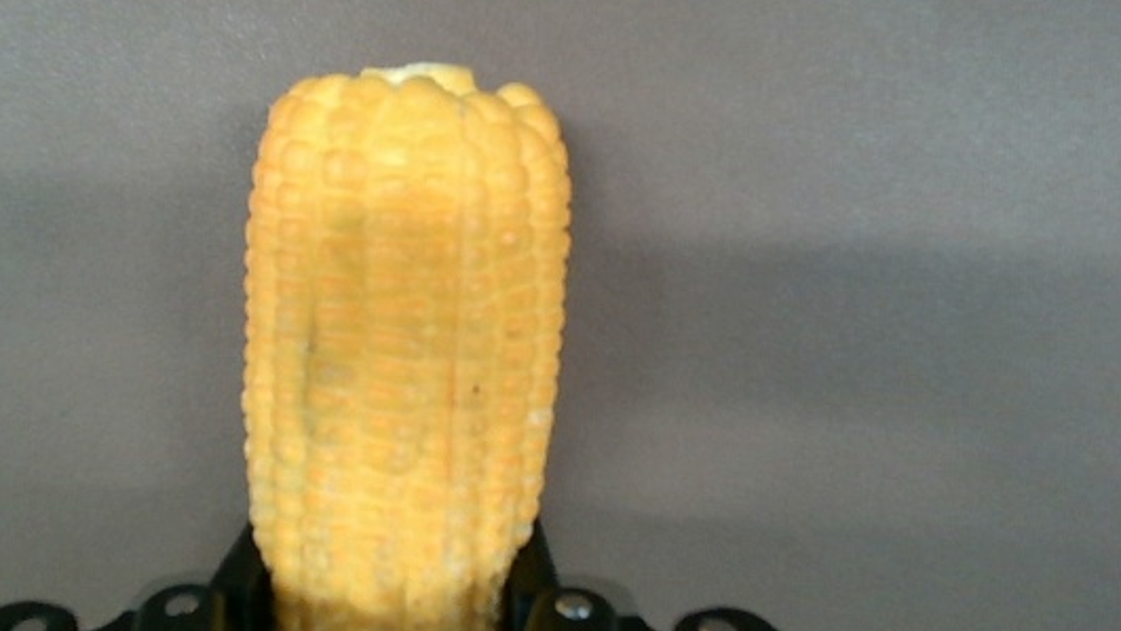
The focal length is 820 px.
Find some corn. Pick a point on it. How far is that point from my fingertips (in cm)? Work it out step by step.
Where the fingertips would meet: pixel (403, 541), depth ≈ 16.4 cm
Corn: pixel (406, 235), depth ≈ 11.6 cm
Ahead = object depth - fingertip depth = 11.6 - 16.4 = -4.8 cm
Right of the fingertips ≈ 0.4 cm
Down from the fingertips ≈ -6.1 cm
Distance = √(ahead² + right² + down²) = √((-4.8)² + 0.4² + (-6.1)²) = 7.8 cm
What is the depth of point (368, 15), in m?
0.15
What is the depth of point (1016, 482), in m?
0.16
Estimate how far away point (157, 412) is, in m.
0.16
